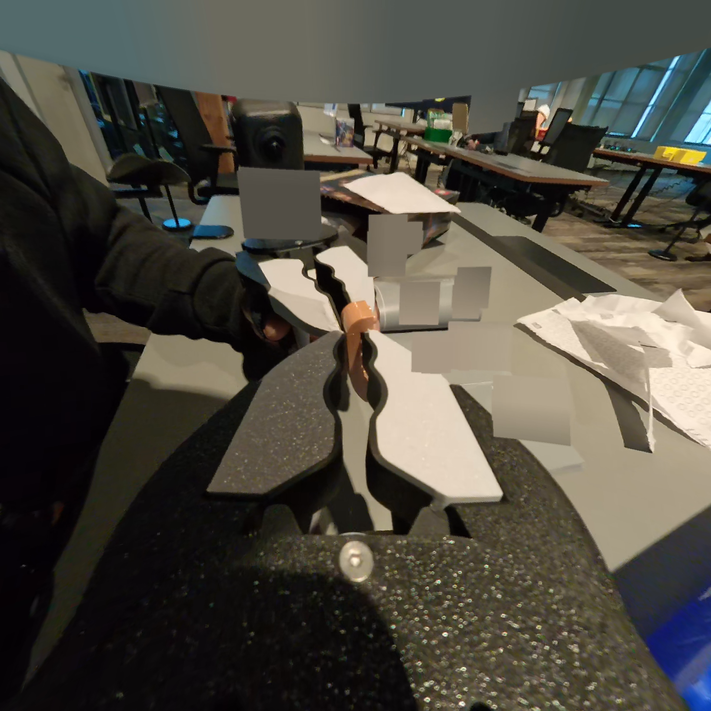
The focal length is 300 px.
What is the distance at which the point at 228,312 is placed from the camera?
0.297m

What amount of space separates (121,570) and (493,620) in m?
0.061

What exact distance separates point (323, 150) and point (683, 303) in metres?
1.952

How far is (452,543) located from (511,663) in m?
0.015

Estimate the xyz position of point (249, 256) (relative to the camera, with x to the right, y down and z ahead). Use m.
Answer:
(-0.075, -0.070, 0.210)

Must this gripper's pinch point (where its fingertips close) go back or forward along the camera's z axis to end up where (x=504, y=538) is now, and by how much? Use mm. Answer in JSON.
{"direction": "back", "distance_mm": 87}

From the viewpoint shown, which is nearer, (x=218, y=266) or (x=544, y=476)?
(x=544, y=476)

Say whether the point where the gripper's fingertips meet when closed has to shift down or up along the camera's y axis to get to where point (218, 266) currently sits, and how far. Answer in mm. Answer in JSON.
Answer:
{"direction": "up", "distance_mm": 79}

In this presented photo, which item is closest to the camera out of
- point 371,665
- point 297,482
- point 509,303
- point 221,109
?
point 371,665

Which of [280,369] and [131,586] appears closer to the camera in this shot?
[131,586]

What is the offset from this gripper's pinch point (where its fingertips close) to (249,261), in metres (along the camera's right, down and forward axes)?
(-0.072, -0.053, 0.057)

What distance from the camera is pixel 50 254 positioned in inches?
8.31

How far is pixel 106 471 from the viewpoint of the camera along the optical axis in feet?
0.671

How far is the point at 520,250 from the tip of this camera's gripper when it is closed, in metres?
0.611

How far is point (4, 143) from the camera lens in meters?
0.190

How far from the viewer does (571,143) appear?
2.592 metres

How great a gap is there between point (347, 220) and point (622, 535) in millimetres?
546

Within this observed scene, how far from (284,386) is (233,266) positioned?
248 mm

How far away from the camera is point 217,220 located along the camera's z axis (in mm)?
593

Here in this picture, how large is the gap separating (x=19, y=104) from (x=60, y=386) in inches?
8.55

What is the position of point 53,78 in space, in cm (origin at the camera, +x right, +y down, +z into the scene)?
(-255.6, -234.3, 252.2)

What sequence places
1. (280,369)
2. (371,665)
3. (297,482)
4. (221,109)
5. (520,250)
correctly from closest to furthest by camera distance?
(371,665)
(297,482)
(280,369)
(520,250)
(221,109)

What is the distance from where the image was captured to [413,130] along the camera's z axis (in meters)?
3.829

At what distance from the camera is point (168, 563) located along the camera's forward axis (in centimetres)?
5.2

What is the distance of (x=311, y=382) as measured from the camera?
9.5 cm

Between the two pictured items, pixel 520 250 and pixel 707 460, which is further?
pixel 520 250

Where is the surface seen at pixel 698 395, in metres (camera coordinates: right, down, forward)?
(0.319, 0.037, 0.278)
